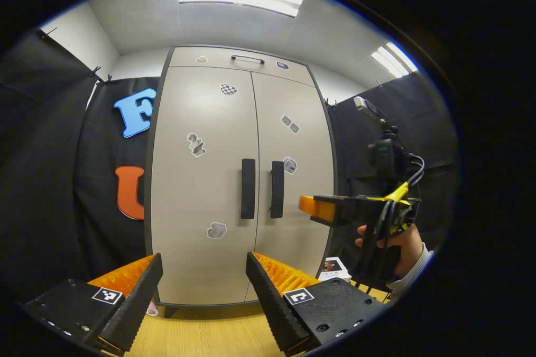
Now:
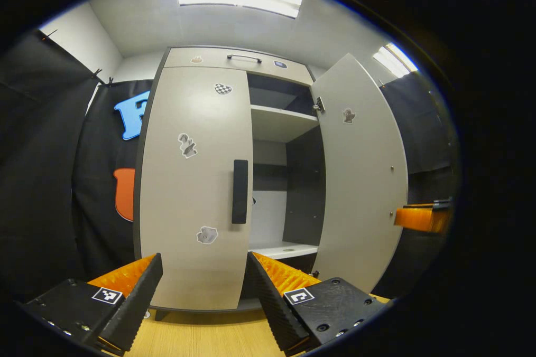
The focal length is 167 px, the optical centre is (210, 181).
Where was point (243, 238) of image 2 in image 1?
[252, 233]
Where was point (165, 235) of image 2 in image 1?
[175, 232]
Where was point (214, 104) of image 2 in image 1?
[221, 104]
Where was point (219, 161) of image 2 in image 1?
[227, 160]
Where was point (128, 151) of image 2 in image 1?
[129, 149]
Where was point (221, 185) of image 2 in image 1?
[230, 183]
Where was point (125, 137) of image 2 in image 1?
[126, 134]
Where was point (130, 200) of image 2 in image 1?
[134, 199]
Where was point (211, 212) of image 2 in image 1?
[220, 209]
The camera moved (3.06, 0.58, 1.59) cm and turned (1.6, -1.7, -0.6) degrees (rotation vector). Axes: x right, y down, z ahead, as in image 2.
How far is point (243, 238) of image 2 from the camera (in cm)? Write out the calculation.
Match in image 1: (252, 233)
Lens distortion: too large to triangulate
Depth: about 34.4 cm
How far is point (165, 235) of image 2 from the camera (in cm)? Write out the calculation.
Match in image 1: (175, 232)
Lens distortion: too large to triangulate
Depth: about 33.3 cm
